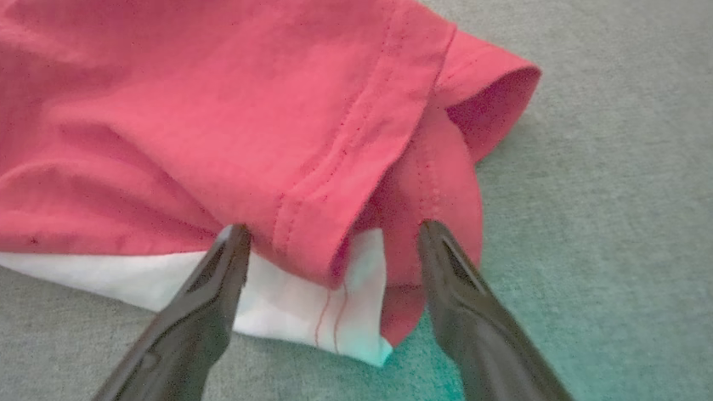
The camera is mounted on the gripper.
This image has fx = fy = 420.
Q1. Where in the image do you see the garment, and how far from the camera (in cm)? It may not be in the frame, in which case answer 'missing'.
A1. [166, 76], 14.0 cm

